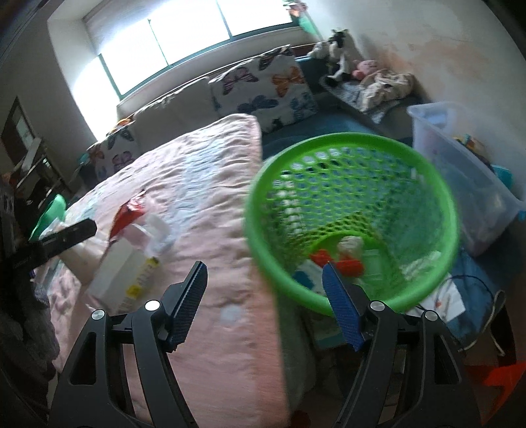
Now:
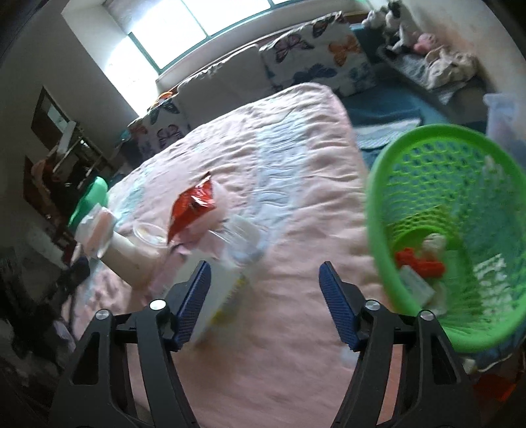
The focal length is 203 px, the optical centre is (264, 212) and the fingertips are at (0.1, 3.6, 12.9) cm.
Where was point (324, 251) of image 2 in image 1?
[213, 237]
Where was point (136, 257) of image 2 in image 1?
[85, 254]
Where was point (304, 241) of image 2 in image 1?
[200, 232]
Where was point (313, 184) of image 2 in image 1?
[214, 192]
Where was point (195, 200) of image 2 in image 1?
[129, 207]
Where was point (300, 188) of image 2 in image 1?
[206, 196]
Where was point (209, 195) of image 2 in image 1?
[141, 203]
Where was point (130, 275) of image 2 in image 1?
[80, 272]
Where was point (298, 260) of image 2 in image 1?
[194, 246]
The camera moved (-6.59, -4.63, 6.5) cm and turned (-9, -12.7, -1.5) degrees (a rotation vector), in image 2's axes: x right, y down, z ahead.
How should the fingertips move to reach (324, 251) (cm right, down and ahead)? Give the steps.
Match in image 1: (213, 237)
Lens distortion: too large to triangulate
Depth: about 18.7 cm
Right of the camera: about 5.8 cm
Down from the camera: about 3.7 cm
From the fingertips = (right, down, depth) - fingertips = (5.8, 3.7, 18.7) - (0.1, 3.6, 12.9) = (5.7, 0.1, 5.8) cm
Between the fingers? no
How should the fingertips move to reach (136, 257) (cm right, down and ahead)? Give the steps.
Match in image 1: (85, 254)
Lens distortion: too large to triangulate
Depth: about 26.5 cm
Right of the camera: about -20.0 cm
Down from the camera: about 7.0 cm
From the fingertips = (right, down, depth) - fingertips = (-20.0, 7.0, 26.5) - (0.1, 3.6, 12.9) = (-20.1, 3.4, 13.6) cm
Between the fingers? no
